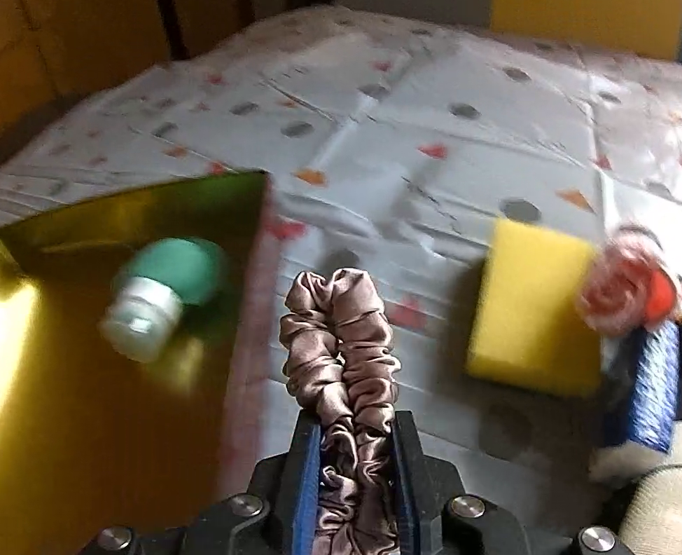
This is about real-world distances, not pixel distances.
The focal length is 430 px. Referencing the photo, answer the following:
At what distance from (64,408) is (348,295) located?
21.4 centimetres

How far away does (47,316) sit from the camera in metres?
0.275

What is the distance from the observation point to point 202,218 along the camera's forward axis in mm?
290

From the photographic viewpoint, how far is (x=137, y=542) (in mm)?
64

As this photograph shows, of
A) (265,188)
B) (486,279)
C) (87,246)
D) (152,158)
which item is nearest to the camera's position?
(486,279)

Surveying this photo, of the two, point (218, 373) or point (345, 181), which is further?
point (345, 181)

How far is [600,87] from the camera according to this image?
470 millimetres

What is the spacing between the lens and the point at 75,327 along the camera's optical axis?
263 mm

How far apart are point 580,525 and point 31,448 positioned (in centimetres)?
31.0

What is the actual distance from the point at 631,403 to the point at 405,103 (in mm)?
374

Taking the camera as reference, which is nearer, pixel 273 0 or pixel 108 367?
pixel 108 367

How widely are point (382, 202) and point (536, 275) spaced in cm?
13.3

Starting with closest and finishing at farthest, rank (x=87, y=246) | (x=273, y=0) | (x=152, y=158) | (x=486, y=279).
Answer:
(x=486, y=279) → (x=87, y=246) → (x=152, y=158) → (x=273, y=0)

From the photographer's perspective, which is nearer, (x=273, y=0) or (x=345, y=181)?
(x=345, y=181)

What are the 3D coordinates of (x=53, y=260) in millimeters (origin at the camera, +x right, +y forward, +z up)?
(-253, 319, 20)

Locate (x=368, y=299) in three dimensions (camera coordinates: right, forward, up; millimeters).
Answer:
(8, 122, -6)

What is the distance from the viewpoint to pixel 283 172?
35.2cm

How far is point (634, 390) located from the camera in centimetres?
14.8

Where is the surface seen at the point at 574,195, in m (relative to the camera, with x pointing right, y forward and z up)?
(0.188, 0.309, 0.069)

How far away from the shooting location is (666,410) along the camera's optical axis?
138mm

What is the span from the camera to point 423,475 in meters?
0.084

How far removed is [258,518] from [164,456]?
0.152m

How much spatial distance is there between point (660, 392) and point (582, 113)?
1.277ft
